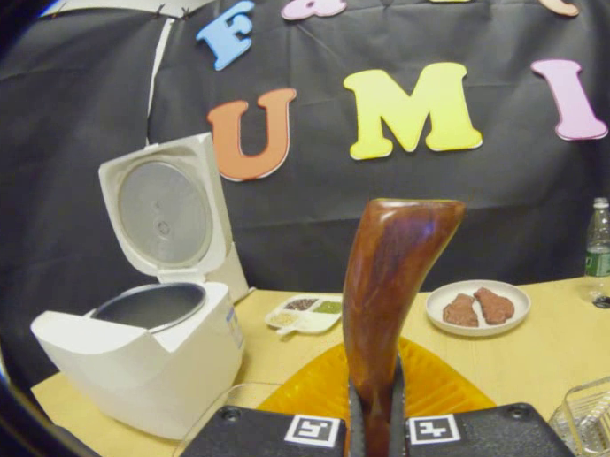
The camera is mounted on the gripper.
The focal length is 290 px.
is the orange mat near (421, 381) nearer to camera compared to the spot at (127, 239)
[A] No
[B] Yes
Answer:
B
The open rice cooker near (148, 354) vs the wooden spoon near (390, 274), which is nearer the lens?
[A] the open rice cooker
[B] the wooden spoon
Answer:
B
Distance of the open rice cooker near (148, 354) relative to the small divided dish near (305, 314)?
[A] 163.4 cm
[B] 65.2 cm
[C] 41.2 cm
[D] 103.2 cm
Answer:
C
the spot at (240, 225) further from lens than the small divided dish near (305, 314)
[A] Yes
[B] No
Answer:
A
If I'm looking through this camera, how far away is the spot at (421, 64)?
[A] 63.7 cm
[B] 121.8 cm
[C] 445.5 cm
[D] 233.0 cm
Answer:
A
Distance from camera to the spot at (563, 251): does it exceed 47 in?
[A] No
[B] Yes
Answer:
A
